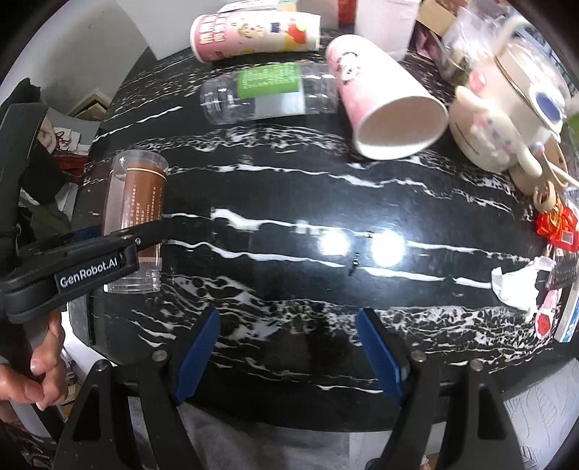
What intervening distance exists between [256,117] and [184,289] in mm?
192

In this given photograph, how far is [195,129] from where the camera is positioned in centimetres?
22.8

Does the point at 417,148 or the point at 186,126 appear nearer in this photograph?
the point at 417,148

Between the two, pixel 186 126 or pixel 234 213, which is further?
pixel 186 126

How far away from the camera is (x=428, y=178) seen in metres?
0.185

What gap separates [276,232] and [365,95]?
0.464ft

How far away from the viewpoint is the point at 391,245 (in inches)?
7.33

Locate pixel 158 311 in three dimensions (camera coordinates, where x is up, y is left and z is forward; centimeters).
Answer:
(-6.9, 14.7, 21.5)

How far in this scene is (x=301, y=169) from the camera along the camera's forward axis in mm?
204

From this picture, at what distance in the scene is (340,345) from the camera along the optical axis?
7.30 inches

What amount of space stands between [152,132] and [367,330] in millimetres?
341

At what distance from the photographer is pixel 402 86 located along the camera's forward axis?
111 mm

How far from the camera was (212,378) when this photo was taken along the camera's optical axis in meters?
0.200

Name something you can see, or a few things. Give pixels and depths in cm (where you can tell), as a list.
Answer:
- pink cartoon paper cup (253, 34)
- pink panda paper cup (387, 108)
- green label (267, 92): 16.2 cm
- cream mug (507, 119)

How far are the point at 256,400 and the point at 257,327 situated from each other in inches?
3.35

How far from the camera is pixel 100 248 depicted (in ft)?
0.259

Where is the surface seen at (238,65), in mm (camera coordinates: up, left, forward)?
(263, 71, 230)

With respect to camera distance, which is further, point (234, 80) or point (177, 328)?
point (177, 328)
